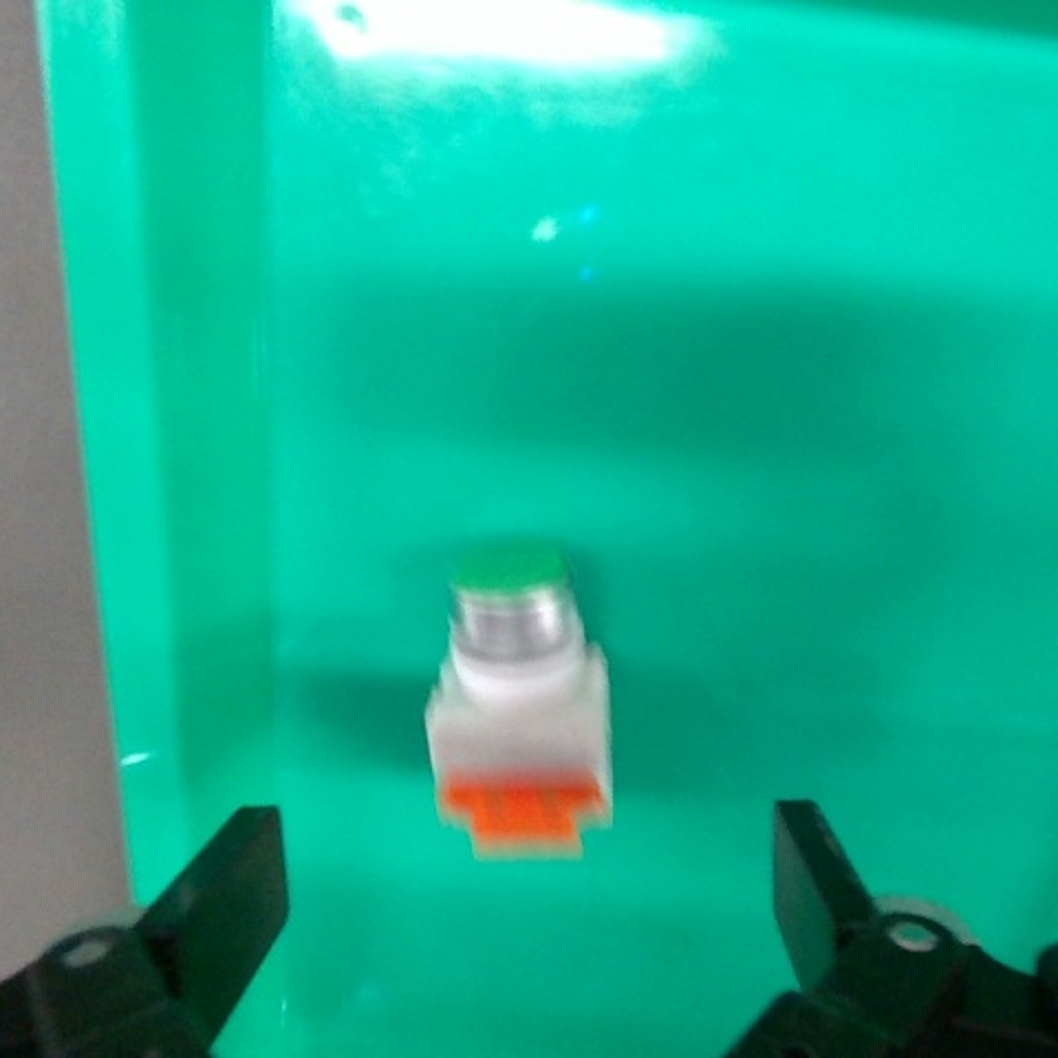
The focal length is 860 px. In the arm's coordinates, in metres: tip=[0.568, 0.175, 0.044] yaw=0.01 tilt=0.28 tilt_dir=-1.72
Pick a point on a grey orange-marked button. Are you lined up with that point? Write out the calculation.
Grey orange-marked button: at (519, 695)
Spot straight below the gripper: (542, 796)
Gap right in the image ≈ -0.005 m
Gap up in the image ≈ 0.023 m
Image right, in the arm's axes = (cos(yaw), sin(yaw)) = (cos(0.01), sin(0.01)) = (1.000, 0.010)
Image up, in the arm's axes = (-sin(yaw), cos(yaw)) = (-0.010, 1.000)
Move = gap right * image right + gap up * image up = -0.005 * (1.000, 0.010) + 0.023 * (-0.010, 1.000) = (-0.005, 0.023) m
Target = tip + move = (0.568, 0.175) + (-0.005, 0.023) = (0.563, 0.198) m
Length of the move = sqrt((-0.005)^2 + 0.023^2) = 0.024 m
Lined up (within 0.02 m)? 0.024 >= 0.02, so no
